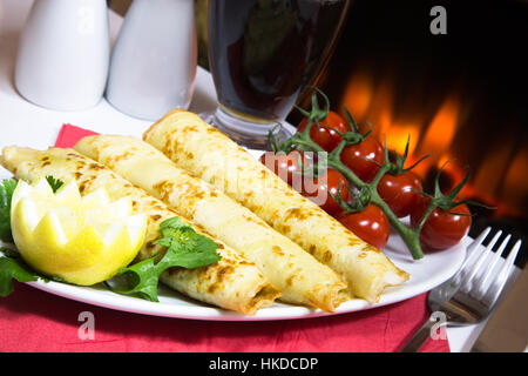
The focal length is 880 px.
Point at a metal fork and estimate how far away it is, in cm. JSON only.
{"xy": [468, 288], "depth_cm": 44.9}
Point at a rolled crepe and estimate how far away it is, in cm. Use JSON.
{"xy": [222, 220], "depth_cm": 41.9}
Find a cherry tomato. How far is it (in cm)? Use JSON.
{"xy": [441, 226], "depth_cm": 46.6}
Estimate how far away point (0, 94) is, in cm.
51.0
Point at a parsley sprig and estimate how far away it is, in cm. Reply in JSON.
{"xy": [174, 256], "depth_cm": 37.9}
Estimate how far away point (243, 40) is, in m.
0.526
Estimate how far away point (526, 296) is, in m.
0.443
